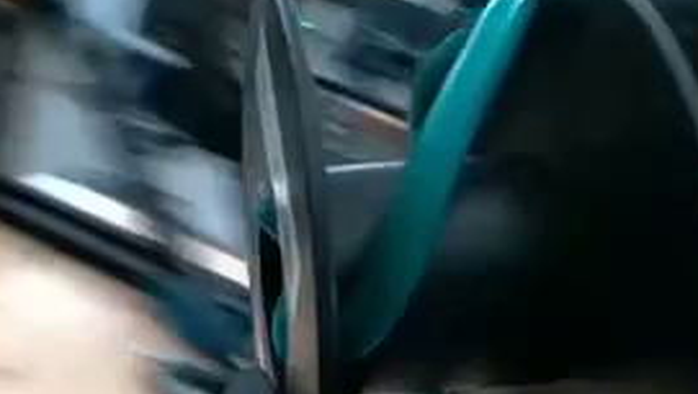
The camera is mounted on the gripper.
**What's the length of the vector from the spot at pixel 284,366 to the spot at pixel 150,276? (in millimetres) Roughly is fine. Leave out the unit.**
647

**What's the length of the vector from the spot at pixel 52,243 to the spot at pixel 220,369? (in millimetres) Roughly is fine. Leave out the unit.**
221

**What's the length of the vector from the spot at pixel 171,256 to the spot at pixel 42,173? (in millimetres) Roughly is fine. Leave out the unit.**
203

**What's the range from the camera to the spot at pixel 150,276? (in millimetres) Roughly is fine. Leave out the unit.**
720

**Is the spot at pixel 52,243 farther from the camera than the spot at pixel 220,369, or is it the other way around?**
spot at pixel 52,243

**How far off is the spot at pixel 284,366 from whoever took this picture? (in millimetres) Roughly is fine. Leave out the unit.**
97

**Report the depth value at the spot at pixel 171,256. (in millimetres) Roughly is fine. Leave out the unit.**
726

